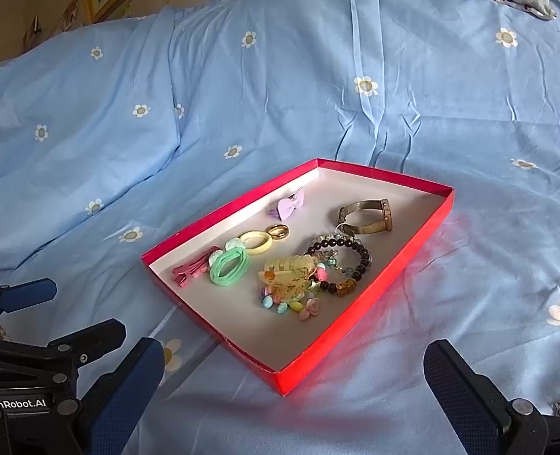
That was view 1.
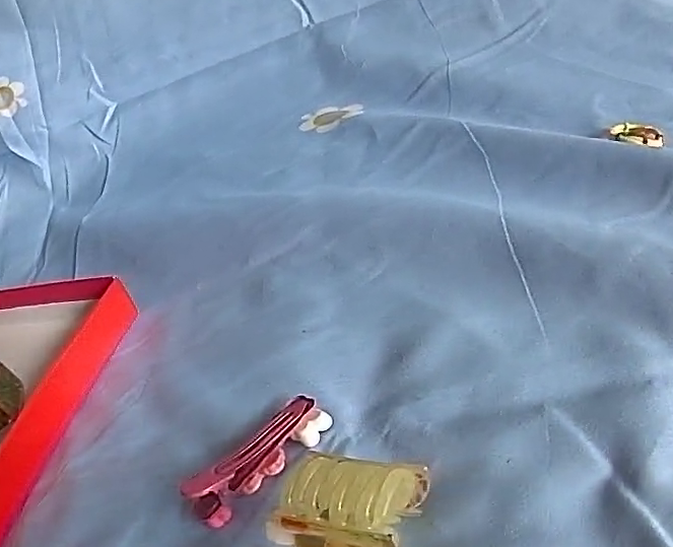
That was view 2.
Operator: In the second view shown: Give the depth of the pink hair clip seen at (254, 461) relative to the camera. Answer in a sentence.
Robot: The pink hair clip seen at (254, 461) appears at a camera distance of 0.208 meters.
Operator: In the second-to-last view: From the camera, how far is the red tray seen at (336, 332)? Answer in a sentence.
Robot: The camera sees the red tray seen at (336, 332) at a depth of 0.191 meters.
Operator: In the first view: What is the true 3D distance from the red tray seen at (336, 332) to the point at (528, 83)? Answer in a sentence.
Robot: Measured in 3D, the distance from the red tray seen at (336, 332) to the point at (528, 83) is 0.573 meters.
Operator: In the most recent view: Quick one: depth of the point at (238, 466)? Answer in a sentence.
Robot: Along the camera's viewing axis, the point at (238, 466) is 0.207 meters out.
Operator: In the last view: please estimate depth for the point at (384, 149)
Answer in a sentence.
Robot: The distance between the lens and the point at (384, 149) is 0.360 meters.
